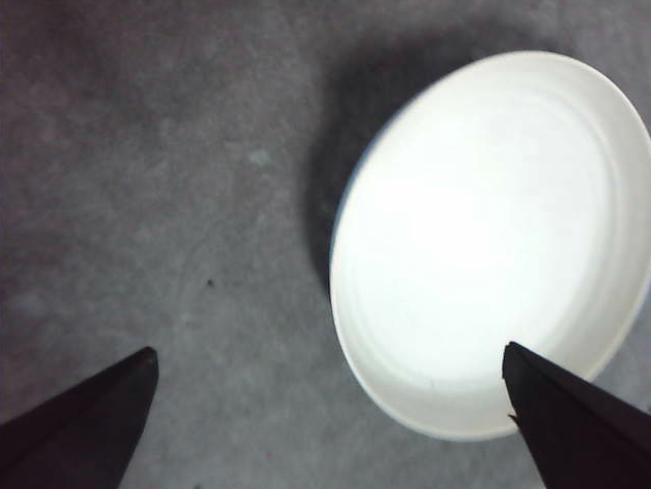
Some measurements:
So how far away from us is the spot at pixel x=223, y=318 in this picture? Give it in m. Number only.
0.247
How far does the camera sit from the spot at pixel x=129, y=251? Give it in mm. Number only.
228
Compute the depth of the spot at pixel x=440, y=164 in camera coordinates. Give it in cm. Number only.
24.5
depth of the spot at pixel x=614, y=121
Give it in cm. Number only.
25.3
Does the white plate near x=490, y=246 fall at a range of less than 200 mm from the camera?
No.
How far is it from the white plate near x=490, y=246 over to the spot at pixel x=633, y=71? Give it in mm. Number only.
135
